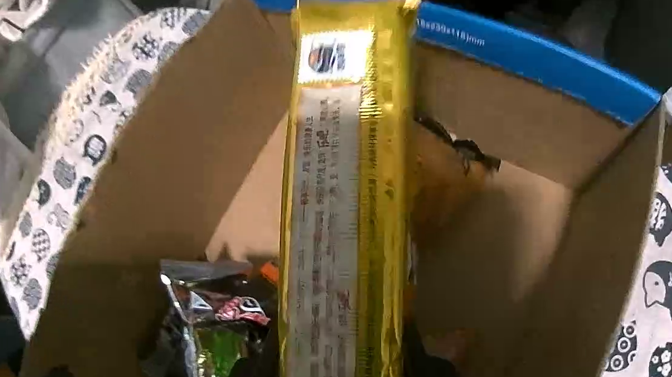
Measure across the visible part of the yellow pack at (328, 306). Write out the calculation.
Actual size ≈ 3.1 cm
Edges: (279, 305), (402, 310)
Size in the image = √((402 − 279)² + (310 − 305)²) = 123 px
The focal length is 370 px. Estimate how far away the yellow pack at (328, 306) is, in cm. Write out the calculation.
Distance = focal length × actual size ÷ size in the image = 370 × 3.1 ÷ 123 = 9.3 cm
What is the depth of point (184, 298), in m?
0.171
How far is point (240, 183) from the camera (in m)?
0.267
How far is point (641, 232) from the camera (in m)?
0.096
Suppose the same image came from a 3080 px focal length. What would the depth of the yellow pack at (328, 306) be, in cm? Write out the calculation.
Distance = focal length × actual size ÷ size in the image = 3080 × 3.1 ÷ 123 = 77.6 cm
